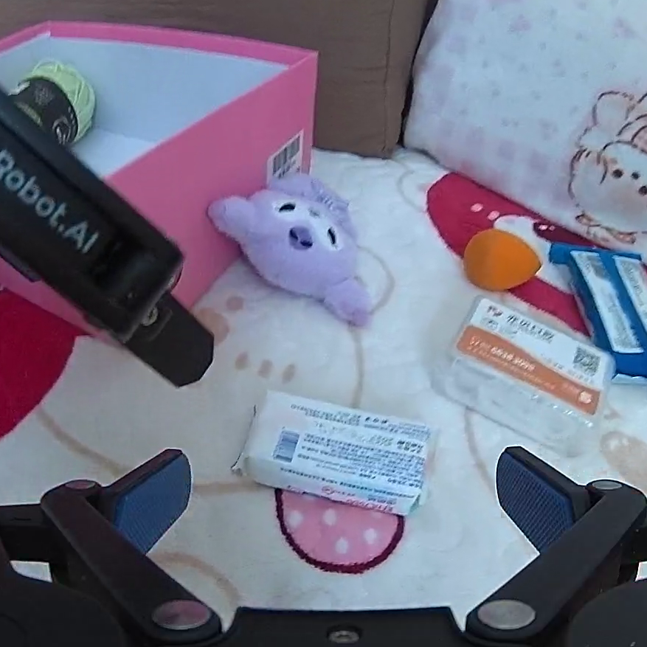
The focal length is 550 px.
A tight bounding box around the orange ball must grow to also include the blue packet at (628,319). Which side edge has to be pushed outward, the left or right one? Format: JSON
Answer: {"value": "right"}
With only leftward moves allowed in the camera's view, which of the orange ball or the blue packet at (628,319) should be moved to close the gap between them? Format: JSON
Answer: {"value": "the blue packet"}
